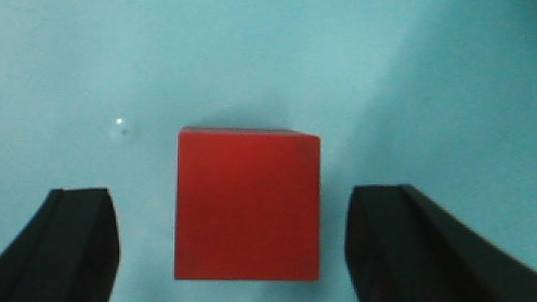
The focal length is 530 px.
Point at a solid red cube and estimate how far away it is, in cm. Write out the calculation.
Position in the image: (249, 183)
Opposite edges: (246, 278), (249, 130)
Span in pixels = sqrt((249 - 246)**2 + (278 - 130)**2) = 148 px
Physical span ~ 3.8 cm
Distance from the camera = focal length * physical span / span in pixels = 530 * 3.8 / 148 = 13.6 cm
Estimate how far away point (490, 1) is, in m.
0.191
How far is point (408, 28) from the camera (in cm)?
18.7
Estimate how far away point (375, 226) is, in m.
0.098
